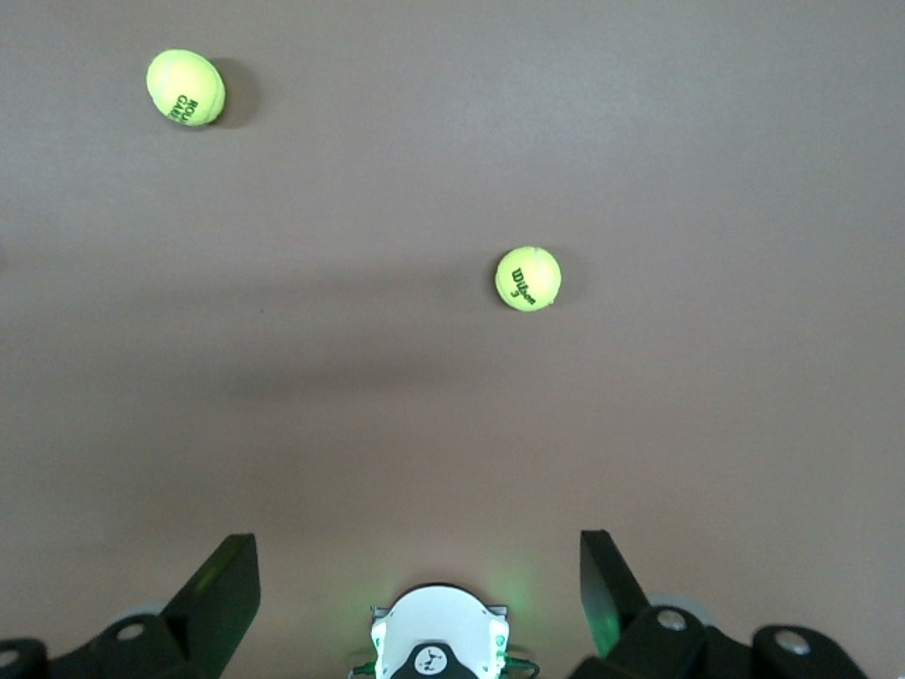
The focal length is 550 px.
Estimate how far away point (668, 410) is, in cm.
65.4
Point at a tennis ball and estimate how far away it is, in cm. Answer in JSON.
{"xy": [187, 91], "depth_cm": 52.0}
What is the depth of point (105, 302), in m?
0.640
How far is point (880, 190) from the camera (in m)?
0.573
